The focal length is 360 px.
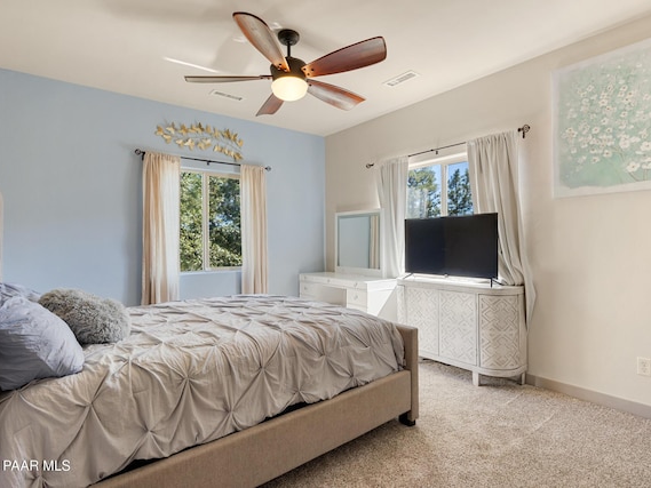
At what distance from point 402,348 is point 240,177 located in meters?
3.08

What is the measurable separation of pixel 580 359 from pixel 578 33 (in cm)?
252

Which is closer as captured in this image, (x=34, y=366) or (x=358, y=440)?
(x=34, y=366)

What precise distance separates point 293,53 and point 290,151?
2.11m

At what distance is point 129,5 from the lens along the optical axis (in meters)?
2.36

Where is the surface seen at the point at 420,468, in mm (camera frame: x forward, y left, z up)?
(1981, -517, -1222)

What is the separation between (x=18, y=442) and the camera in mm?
1204

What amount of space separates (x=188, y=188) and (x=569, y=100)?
12.8 feet

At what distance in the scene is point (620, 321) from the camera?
268 cm

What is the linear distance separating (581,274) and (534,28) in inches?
74.8

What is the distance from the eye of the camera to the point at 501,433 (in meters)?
2.34

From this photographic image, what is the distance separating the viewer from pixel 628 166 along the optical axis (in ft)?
8.55

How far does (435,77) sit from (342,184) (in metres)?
2.02

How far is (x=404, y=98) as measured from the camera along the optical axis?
400 cm

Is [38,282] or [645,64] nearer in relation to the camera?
[645,64]

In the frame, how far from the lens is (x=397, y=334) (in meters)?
2.48

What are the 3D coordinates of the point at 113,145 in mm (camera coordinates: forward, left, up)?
(3775, 2213, 1029)

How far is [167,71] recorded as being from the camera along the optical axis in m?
3.30

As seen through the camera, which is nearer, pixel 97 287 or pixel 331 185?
pixel 97 287

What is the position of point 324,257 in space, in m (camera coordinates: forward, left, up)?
(5.45, 0.02, -0.21)

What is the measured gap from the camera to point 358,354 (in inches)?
87.9

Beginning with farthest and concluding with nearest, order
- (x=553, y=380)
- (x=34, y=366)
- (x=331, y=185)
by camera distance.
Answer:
(x=331, y=185) → (x=553, y=380) → (x=34, y=366)

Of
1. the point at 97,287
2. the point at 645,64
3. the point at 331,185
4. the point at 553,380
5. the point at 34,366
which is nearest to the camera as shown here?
the point at 34,366
